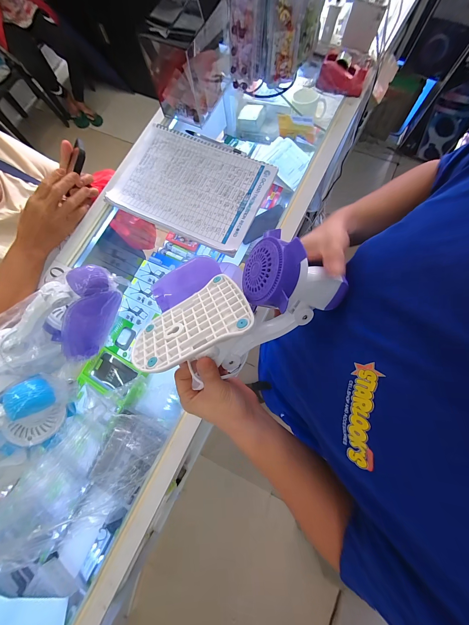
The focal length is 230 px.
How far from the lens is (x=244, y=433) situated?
10.96 inches

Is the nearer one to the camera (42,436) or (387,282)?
(387,282)

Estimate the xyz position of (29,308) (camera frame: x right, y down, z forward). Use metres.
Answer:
(-0.271, -0.005, 0.305)

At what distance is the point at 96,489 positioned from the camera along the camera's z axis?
55.2 centimetres

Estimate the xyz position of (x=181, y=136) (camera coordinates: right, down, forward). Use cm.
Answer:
(-11.4, -37.7, 49.6)

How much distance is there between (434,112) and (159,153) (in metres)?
1.843

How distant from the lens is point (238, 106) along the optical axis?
0.736 metres

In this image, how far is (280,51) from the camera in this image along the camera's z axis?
421 mm

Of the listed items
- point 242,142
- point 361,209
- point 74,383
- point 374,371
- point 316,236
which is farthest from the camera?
point 242,142

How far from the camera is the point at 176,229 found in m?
0.451

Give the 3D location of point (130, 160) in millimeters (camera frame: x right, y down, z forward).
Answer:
(-227, -332, 504)

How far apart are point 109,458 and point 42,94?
2.773 metres

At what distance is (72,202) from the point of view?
1.477 ft

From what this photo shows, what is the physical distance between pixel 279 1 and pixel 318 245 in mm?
421

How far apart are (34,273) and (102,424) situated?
1.346 feet

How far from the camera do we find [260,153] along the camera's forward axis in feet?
2.483

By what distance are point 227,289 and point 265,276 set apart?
0.060 m

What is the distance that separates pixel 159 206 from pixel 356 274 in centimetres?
39.1

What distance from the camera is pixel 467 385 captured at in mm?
146

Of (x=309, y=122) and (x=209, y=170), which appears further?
(x=309, y=122)

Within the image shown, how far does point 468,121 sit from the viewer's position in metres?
1.428

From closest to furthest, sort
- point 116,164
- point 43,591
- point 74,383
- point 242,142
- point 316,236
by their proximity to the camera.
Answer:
point 316,236 < point 74,383 < point 43,591 < point 242,142 < point 116,164
